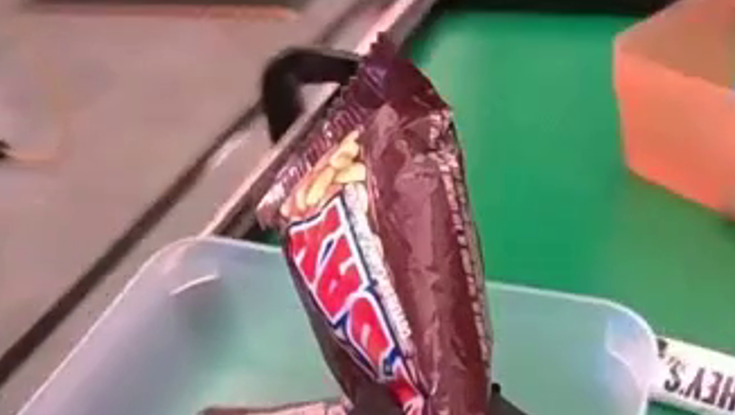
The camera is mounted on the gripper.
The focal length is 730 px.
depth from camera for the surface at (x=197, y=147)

I'd say 214.8 cm.

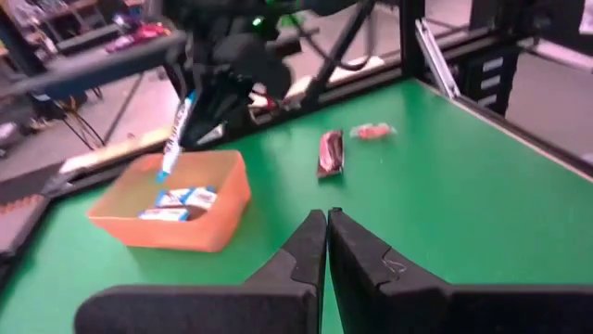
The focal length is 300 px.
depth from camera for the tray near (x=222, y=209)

I'd say 35.2 cm.

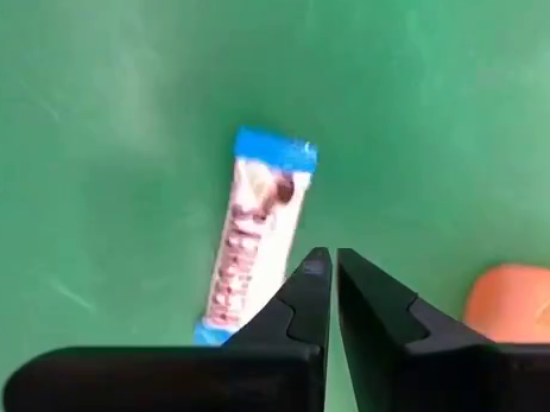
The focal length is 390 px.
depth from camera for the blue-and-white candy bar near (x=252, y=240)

I'd say 15.1 cm.

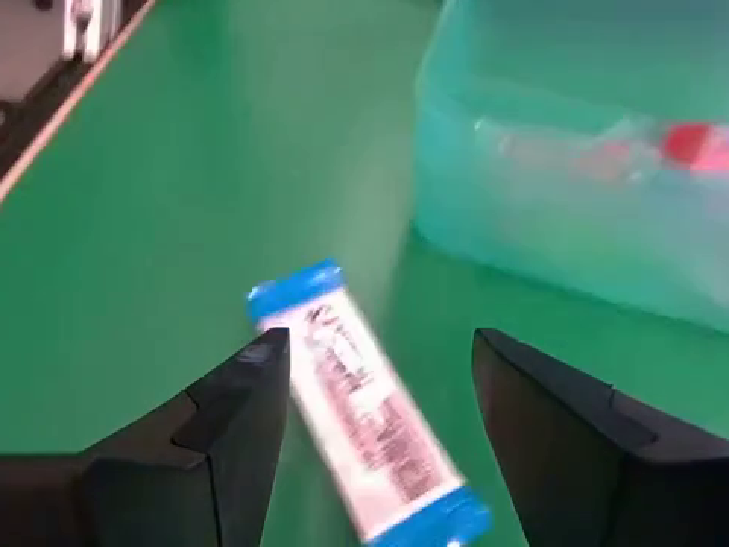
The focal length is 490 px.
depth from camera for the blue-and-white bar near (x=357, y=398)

I'd say 14.2 cm.

